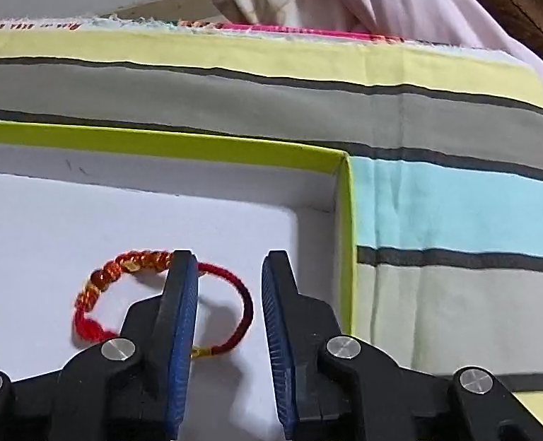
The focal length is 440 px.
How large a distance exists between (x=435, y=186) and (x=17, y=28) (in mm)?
310

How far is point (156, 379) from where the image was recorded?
7.6 centimetres

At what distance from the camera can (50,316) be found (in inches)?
5.85

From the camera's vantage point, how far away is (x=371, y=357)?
0.265 ft

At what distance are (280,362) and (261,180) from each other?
95 millimetres

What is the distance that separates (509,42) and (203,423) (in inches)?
13.09

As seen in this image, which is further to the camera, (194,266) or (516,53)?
(516,53)

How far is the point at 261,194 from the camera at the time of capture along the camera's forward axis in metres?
0.176

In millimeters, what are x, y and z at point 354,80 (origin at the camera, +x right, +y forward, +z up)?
(47, 227, 76)

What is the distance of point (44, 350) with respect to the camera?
0.141 m

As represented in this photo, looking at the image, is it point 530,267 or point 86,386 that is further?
point 530,267

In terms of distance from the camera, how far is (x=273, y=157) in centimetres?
16.2

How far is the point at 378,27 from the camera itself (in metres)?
0.356

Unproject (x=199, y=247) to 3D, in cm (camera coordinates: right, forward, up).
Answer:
(-2.8, 17.0, -1.1)

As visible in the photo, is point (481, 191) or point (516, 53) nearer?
point (481, 191)

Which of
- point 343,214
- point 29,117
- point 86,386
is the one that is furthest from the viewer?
point 29,117

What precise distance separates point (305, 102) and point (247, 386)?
0.143 m

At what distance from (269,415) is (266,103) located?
15.0cm

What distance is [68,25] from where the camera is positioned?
268 millimetres

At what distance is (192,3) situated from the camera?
1.131 m

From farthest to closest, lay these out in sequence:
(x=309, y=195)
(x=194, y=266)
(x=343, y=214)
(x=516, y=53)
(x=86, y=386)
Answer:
(x=516, y=53) → (x=309, y=195) → (x=343, y=214) → (x=194, y=266) → (x=86, y=386)

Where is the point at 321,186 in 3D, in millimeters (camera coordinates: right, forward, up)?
(19, 167, 13)

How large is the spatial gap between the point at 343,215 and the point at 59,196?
0.126m
